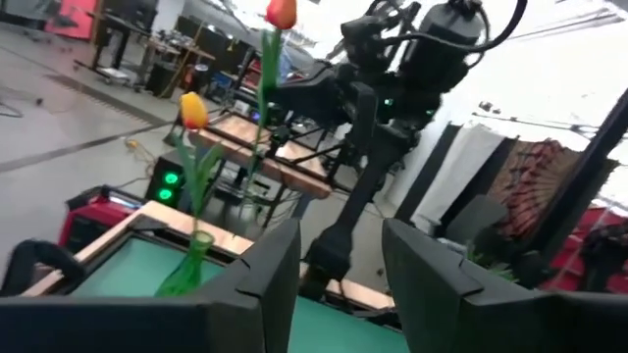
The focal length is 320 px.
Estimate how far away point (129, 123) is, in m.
3.751
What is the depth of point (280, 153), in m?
1.809
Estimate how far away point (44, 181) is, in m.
2.079
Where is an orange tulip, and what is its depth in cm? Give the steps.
Location: (282, 23)
Edge pixels: (266, 14), (296, 14)
Apparent size = 296 - 266 = 30 px
Physical size ≈ 3.0 cm
Depth = focal length · physical size / apparent size = 320 · 3.0 / 30 = 32.0 cm
